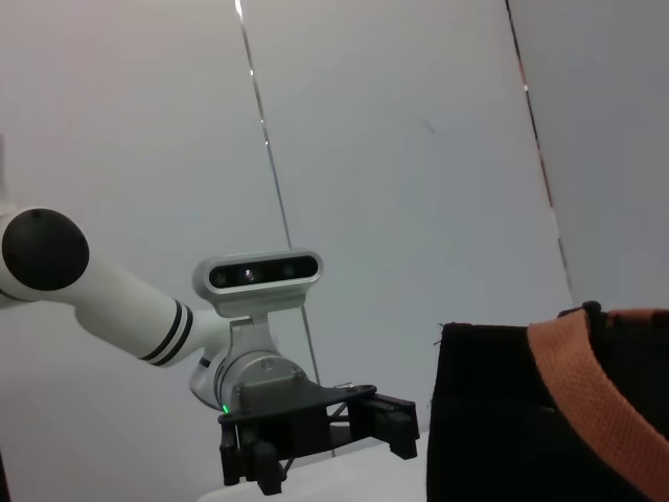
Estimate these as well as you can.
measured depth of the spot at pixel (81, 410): 85.5 cm.
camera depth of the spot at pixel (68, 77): 85.9 cm.
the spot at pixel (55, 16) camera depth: 85.6 cm.
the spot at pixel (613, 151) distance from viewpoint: 88.5 cm.
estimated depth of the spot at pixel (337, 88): 93.1 cm.
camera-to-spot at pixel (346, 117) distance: 93.4 cm.
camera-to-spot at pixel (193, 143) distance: 89.1 cm.
